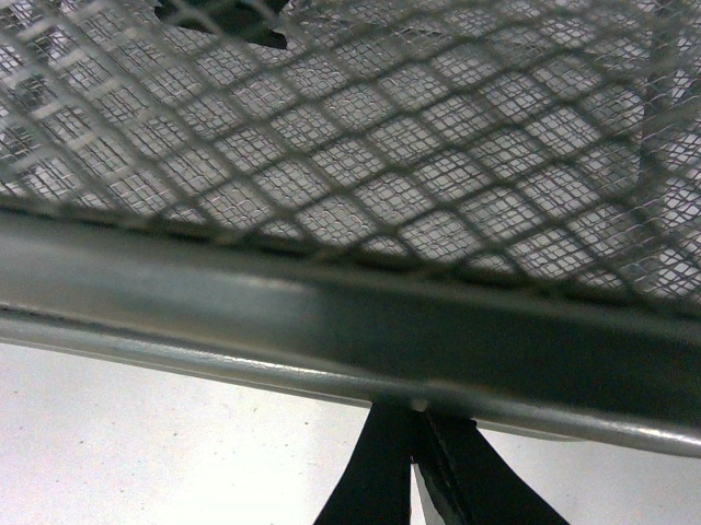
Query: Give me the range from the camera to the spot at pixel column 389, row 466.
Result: Roughly 67 mm.
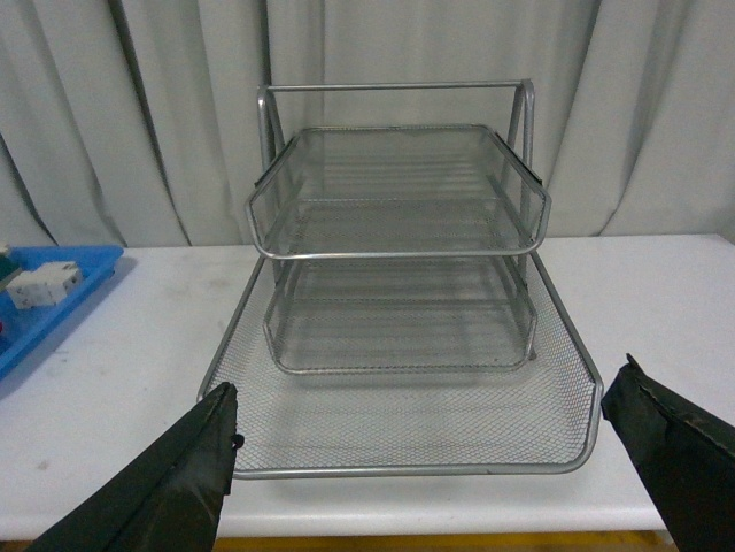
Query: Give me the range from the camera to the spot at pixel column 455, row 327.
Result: Roughly 540 mm.
